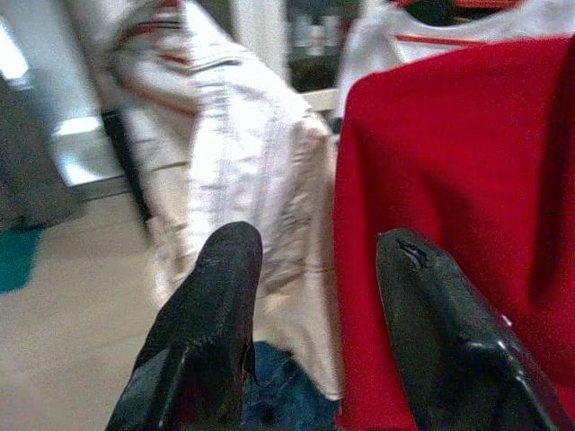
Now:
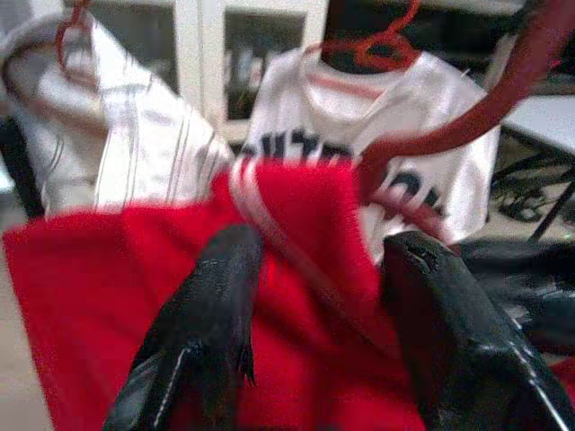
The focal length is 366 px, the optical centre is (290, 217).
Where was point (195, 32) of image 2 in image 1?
[253, 3]
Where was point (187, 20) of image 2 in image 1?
out of view
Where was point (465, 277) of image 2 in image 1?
on the gripper
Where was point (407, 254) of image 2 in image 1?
on the gripper
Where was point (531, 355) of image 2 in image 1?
on the gripper
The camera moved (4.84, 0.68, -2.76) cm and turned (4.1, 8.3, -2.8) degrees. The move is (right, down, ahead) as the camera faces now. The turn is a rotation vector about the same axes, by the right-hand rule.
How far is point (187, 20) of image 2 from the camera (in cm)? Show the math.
Same point in image 1: out of view, so can't triangulate
Estimated depth ~ 89.1 cm
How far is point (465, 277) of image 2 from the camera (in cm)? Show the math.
Same point in image 1: it moves with the camera, so can't triangulate
Estimated depth ~ 7.1 cm
